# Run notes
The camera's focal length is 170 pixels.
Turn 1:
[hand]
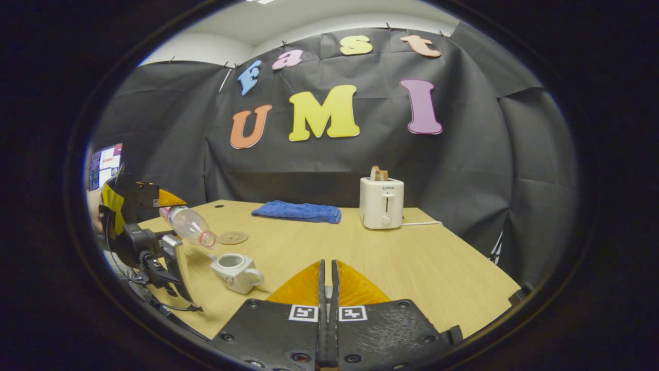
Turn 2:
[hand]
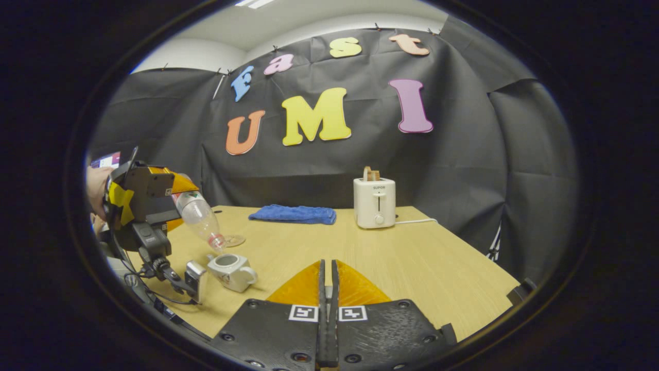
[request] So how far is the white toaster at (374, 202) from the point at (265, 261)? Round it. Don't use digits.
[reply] Thirty-five centimetres.
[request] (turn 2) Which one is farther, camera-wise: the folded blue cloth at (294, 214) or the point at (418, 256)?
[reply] The folded blue cloth at (294, 214).
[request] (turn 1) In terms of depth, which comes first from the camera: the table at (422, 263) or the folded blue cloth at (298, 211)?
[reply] The table.
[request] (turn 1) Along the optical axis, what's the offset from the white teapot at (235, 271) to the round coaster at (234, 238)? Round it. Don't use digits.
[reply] Twenty-two centimetres.
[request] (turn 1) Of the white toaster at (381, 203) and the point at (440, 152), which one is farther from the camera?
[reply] The point at (440, 152).
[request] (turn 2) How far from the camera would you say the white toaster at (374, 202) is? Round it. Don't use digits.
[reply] Forty-seven centimetres.
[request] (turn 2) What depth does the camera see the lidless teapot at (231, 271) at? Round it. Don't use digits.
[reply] Eighteen centimetres.
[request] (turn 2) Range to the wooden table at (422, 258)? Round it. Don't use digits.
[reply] Twenty-eight centimetres.
